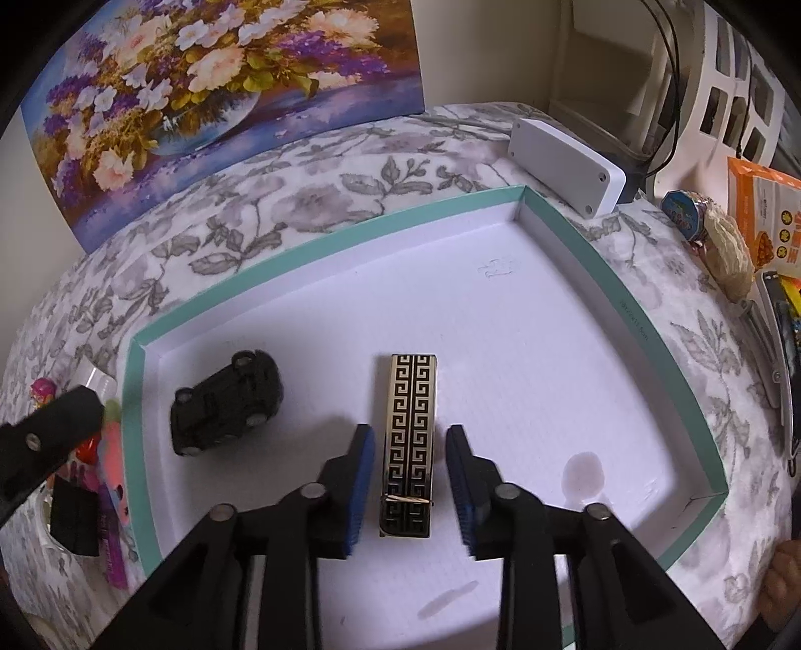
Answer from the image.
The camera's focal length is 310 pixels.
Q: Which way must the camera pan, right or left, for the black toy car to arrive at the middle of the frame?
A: left
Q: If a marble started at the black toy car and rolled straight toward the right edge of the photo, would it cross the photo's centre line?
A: yes
